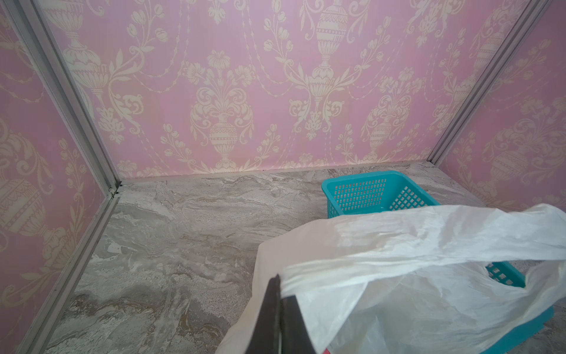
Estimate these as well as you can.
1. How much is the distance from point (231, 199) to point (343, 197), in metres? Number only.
0.307
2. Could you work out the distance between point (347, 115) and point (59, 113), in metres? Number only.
0.736
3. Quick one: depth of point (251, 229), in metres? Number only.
0.488
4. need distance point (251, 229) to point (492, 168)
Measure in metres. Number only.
0.853
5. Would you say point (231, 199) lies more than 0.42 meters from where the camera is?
Yes.
